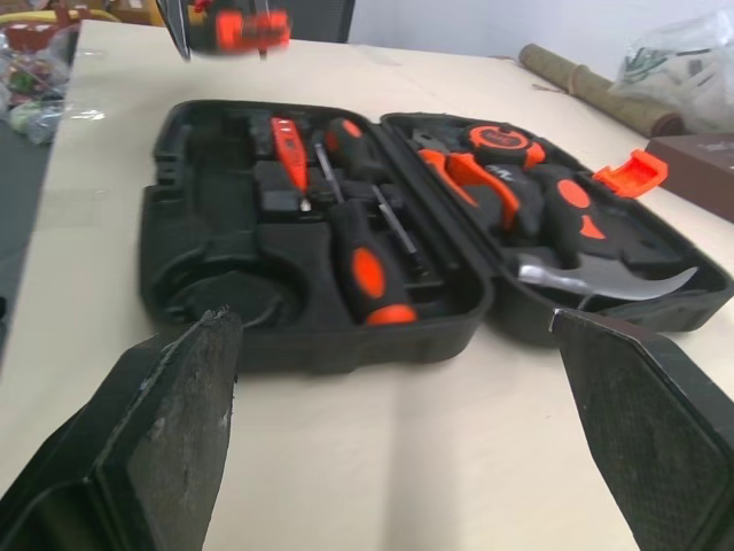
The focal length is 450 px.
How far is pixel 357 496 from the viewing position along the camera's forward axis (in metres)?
0.14

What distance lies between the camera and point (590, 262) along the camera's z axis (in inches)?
9.02

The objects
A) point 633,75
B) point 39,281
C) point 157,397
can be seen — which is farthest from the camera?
point 633,75

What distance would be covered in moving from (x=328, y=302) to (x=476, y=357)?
7.3 centimetres

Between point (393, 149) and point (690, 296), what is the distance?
0.19 m

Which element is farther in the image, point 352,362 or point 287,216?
point 287,216

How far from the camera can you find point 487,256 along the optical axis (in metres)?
0.21

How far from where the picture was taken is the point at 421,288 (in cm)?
20.3

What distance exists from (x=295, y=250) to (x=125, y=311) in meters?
0.08

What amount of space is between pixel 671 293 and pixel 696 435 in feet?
0.65

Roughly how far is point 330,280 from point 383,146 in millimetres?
145

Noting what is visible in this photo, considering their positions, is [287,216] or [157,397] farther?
[287,216]

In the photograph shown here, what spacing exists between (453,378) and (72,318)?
16.0 cm

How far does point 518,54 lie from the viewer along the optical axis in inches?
34.29

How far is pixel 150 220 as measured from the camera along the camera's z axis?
19.2 cm

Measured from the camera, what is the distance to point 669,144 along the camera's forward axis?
0.42 meters

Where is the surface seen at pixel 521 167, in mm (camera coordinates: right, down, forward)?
(120, -83, 339)

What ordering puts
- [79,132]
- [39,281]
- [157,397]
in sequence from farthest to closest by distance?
1. [79,132]
2. [39,281]
3. [157,397]

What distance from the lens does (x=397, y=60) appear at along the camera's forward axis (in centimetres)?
69.3

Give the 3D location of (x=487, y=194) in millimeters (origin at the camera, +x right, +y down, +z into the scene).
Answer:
(78, -51, 280)

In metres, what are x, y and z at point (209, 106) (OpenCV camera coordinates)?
(-0.103, -0.113, 0.297)

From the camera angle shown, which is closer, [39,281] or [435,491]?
[435,491]

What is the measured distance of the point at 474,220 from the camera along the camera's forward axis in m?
0.23
